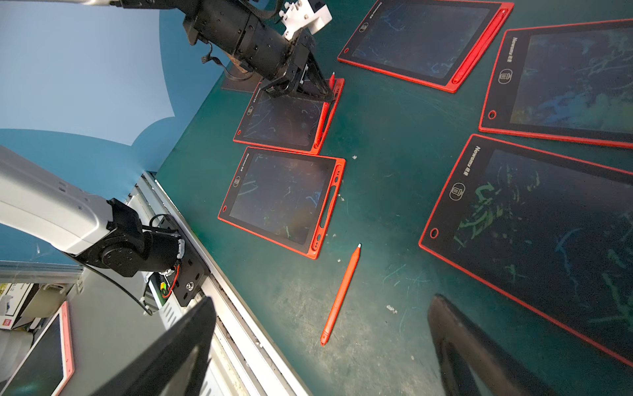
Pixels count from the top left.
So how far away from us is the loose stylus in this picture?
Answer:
Estimated at 0.278 m.
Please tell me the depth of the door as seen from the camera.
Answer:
I can't find the door in this picture.
